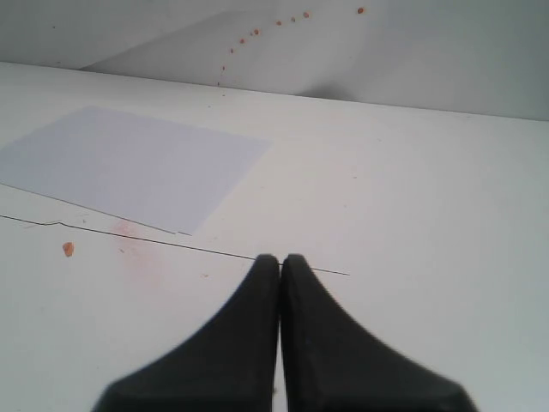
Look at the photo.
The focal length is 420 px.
Straight-line range from the fingertips to the paper near <141, 169>: 41.7 cm.
